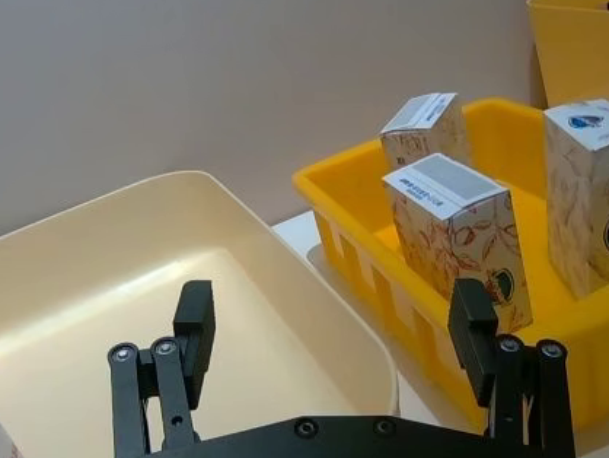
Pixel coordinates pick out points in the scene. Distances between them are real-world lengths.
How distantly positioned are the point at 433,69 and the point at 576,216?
0.27 meters

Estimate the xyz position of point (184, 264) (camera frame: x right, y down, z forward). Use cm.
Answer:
(-9.9, 2.9, 47.8)

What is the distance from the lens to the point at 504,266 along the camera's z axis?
0.27 m

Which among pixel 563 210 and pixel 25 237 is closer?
pixel 563 210

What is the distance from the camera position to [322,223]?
398 mm

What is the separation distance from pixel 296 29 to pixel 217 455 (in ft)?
1.30

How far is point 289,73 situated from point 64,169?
194 mm

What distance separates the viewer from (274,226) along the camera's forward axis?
518mm

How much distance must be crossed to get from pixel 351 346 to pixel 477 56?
373 mm

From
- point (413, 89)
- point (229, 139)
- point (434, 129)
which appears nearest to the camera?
point (434, 129)

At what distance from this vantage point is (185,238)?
1.575 ft

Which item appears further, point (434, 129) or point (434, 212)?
point (434, 129)

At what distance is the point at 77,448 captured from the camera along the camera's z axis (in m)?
0.34

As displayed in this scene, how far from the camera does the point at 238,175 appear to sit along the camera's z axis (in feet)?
1.62

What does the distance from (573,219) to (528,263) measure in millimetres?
71

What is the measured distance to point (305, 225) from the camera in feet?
1.66

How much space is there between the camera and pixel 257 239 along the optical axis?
1.194ft

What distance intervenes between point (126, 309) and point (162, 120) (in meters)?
0.15

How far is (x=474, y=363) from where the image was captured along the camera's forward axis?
164mm

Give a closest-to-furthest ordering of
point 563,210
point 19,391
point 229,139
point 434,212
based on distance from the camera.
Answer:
point 434,212 < point 563,210 < point 19,391 < point 229,139

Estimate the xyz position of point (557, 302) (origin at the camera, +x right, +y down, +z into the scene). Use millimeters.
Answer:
(145, 42, 328)

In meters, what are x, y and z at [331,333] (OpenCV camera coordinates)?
(0.013, 0.050, 0.281)

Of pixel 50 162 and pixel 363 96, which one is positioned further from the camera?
pixel 363 96
